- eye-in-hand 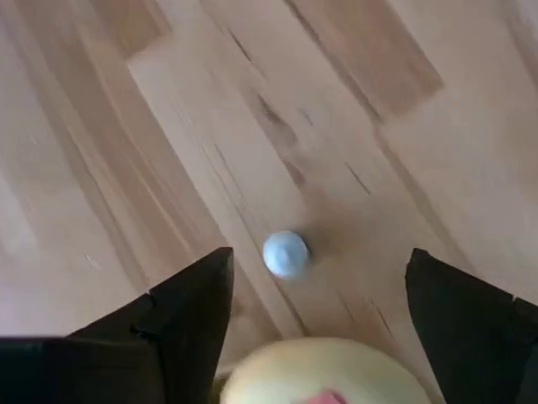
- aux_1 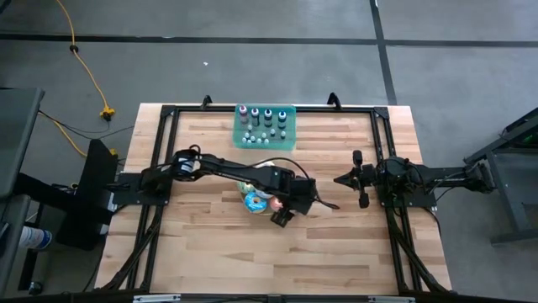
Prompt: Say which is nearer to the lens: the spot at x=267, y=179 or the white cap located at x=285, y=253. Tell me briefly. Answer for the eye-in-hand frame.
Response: The white cap located at x=285, y=253, it seems.

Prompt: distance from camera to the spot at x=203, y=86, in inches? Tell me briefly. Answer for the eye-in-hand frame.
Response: Around 7.5 inches.

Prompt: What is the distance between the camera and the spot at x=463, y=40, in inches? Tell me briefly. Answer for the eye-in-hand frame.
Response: Its depth is about 6.8 inches.

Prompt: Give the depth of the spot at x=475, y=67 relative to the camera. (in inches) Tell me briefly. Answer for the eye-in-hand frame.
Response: Looks like 6.8 inches.

